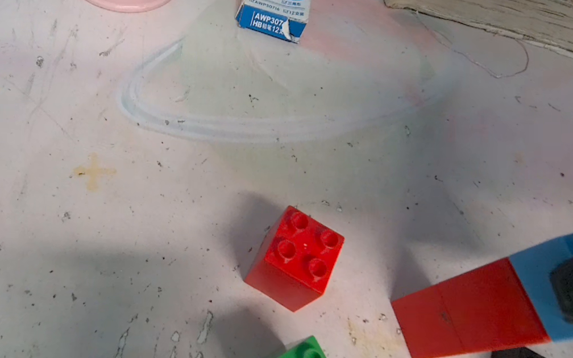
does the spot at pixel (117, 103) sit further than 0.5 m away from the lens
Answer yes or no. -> no
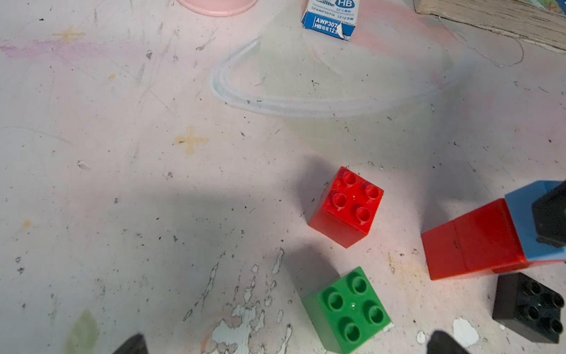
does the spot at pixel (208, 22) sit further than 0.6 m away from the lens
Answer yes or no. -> no
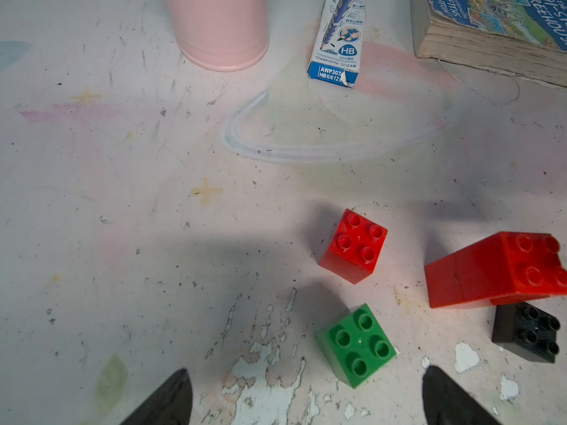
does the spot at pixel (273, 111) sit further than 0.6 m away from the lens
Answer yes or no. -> no
